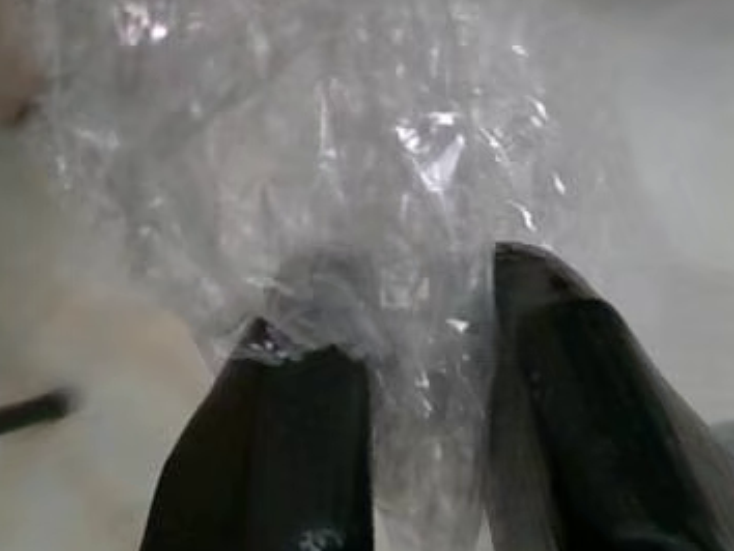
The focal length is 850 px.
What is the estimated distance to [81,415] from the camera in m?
0.824

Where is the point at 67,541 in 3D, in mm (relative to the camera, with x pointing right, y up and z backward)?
(-288, -254, -827)

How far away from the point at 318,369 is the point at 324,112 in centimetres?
3.8

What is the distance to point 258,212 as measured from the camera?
9.5cm

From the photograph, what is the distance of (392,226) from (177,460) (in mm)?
35

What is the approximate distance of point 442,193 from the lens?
9.2 centimetres

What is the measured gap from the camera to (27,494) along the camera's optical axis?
0.836 meters

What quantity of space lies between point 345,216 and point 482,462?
29 mm

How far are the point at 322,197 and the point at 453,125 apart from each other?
0.018 metres

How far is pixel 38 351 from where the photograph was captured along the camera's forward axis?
833 mm

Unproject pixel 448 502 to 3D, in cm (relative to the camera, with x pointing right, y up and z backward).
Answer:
(0.9, -2.4, -9.2)

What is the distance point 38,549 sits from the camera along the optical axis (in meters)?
0.830

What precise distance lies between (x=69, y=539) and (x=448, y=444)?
32.66 inches

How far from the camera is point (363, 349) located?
78mm

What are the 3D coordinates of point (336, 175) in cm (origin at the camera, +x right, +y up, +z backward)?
(-0.3, 1.1, -9.4)

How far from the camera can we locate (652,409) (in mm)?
66

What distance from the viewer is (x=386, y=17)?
102 mm

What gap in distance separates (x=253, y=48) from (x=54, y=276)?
78.7 centimetres
